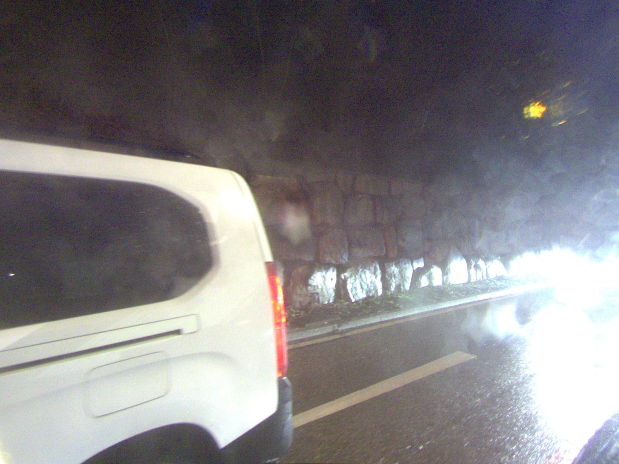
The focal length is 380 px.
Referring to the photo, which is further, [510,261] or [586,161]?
[586,161]

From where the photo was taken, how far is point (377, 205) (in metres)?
8.25

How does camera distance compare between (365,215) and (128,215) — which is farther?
(365,215)

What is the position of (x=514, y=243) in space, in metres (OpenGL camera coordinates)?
(6.52, -0.35, -12.13)

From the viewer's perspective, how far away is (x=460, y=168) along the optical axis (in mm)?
18867

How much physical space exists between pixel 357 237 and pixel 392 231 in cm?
113

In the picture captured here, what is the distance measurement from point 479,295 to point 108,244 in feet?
27.8

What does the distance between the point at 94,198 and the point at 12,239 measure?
291 mm

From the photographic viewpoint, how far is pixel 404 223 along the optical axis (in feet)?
28.6

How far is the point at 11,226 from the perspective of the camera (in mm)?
1245

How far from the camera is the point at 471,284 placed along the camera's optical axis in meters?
9.65

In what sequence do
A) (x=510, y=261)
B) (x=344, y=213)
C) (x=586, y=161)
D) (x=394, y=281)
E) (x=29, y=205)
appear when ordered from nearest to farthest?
(x=29, y=205) → (x=344, y=213) → (x=394, y=281) → (x=510, y=261) → (x=586, y=161)

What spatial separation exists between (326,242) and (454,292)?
10.9 ft

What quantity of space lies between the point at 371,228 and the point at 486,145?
15.6 meters

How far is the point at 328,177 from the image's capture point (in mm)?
7422

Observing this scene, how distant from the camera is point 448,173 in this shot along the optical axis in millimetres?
17442

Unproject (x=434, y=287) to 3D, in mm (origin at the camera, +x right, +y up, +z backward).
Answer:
(2885, -1224, -8843)

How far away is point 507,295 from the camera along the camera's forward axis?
9.00m

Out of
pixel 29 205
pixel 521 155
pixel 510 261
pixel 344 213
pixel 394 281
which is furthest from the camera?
pixel 521 155

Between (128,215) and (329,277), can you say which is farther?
(329,277)

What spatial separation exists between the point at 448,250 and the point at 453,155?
43.7 ft

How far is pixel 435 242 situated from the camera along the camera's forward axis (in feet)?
30.7

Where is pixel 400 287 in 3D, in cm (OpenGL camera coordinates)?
(199, -116, -833)
